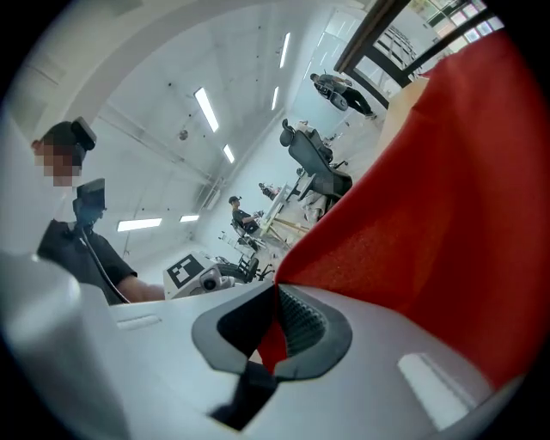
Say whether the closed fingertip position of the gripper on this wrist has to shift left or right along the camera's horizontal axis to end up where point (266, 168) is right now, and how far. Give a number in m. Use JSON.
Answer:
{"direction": "left", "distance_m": 0.395}

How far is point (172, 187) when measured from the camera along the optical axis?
331.6 cm

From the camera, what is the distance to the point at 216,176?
534.3 centimetres

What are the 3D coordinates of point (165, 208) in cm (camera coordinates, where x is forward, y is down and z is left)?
(343.2, -33.5, 352.0)

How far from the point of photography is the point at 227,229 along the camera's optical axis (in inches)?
229.96

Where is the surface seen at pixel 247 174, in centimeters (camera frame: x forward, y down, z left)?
(569.6, -200.5, 126.0)

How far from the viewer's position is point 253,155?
5631 mm

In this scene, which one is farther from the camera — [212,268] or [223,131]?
[223,131]

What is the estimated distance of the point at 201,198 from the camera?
5.137 meters

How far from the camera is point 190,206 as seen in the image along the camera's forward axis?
478.8 cm

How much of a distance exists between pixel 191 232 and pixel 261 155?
505.3 cm

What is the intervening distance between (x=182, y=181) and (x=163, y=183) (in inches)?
30.71

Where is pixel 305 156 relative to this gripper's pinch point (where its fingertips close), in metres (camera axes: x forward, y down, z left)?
(1.064, -0.651, -0.295)

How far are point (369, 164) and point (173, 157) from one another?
4.149 meters

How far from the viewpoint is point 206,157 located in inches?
167.33

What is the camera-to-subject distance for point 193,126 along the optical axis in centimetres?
277.8

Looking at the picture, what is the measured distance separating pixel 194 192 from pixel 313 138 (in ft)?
14.978

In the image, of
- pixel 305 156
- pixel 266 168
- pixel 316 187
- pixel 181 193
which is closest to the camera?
pixel 316 187

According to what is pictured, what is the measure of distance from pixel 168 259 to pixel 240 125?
6.021 meters

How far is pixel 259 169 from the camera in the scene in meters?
5.717

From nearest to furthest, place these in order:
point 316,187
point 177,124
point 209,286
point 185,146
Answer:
point 209,286, point 316,187, point 177,124, point 185,146

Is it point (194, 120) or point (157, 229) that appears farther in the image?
point (157, 229)

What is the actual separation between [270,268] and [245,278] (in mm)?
665

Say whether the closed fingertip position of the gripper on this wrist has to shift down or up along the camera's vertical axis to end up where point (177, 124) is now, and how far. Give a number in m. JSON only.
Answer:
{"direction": "up", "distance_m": 2.294}

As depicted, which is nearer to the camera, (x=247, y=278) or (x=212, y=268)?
(x=212, y=268)

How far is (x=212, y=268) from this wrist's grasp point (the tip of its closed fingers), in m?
0.119

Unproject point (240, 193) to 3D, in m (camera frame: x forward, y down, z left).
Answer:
(5.730, -1.136, 1.603)
